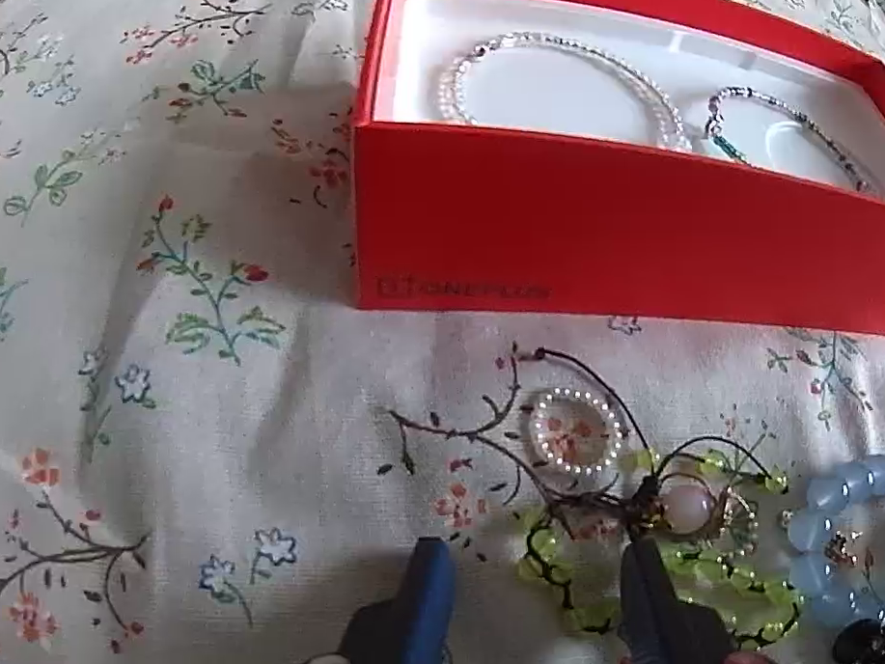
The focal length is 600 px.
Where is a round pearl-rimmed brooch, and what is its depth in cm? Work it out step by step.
Pixel: (549, 401)
Edge pixels: (530, 427), (621, 438)
Apparent size = √((621 − 530)² + (438 − 427)²) = 92 px
Real size ≈ 2.2 cm
Depth = focal length × real size ÷ apparent size = 600 × 2.2 ÷ 92 = 14.3 cm
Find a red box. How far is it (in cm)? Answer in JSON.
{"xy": [458, 209], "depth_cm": 11.3}
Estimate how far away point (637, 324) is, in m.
0.152
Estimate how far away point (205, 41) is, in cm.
16.3
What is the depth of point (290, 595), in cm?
10.7
